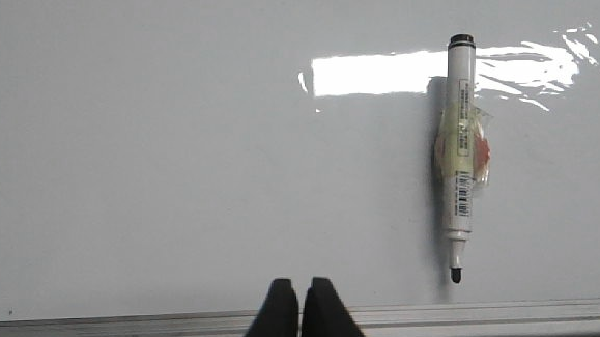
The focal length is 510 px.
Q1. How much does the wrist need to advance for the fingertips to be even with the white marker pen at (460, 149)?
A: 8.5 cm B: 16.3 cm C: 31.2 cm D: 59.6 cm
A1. B

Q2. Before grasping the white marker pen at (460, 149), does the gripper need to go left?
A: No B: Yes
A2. A

